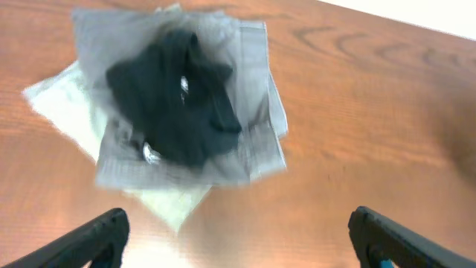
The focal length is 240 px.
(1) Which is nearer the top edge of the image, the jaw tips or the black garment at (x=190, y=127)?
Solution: The black garment at (x=190, y=127) is nearer the top of the image than the jaw tips.
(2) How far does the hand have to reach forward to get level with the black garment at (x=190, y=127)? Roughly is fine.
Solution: Around 20 centimeters forward.
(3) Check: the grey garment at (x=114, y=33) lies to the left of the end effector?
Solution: Yes
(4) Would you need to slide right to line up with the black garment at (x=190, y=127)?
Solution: No
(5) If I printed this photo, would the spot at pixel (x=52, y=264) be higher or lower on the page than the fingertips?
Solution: In the photo, the spot at pixel (x=52, y=264) appears lower than the fingertips.
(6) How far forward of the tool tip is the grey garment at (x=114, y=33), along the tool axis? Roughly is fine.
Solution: That'd be 26 centimeters.
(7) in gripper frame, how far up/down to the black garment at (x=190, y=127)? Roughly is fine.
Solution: Move 5 centimeters down.
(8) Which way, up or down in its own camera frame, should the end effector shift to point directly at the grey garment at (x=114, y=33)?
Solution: Up, in its own frame.
